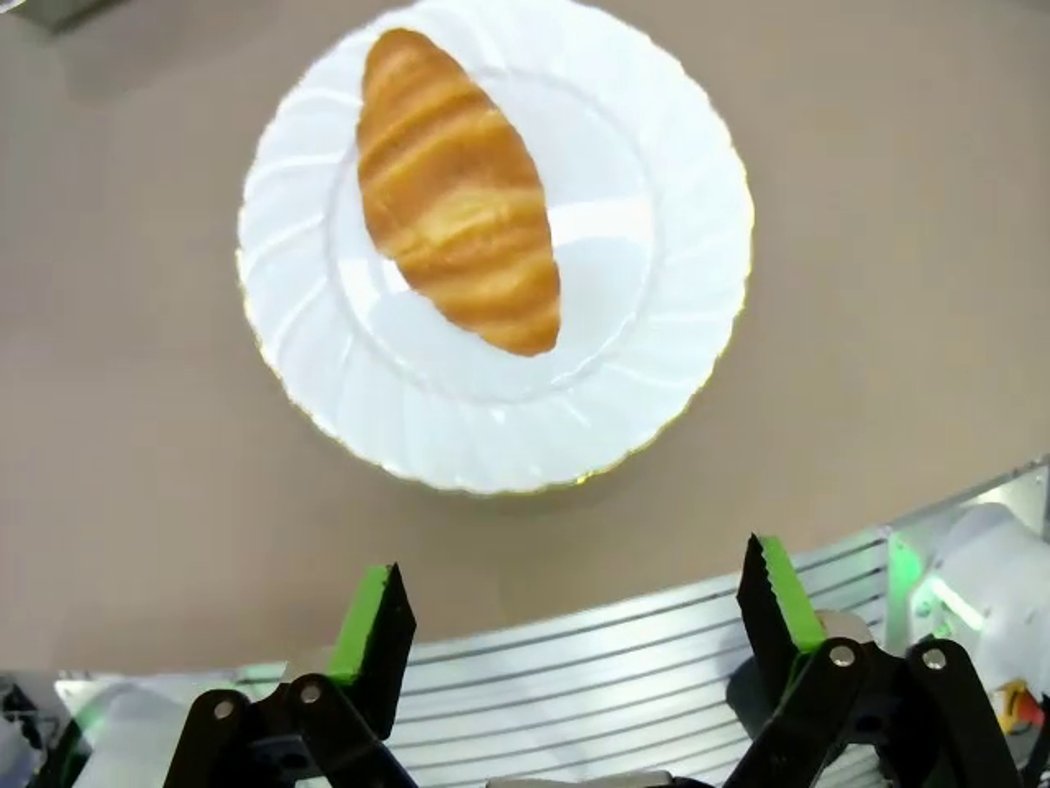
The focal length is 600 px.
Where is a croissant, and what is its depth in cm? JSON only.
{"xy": [458, 189], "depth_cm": 20.4}
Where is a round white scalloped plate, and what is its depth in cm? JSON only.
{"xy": [657, 329], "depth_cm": 25.5}
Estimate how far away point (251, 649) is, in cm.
28.5
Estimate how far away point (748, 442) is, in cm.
28.3
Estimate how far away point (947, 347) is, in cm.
28.3
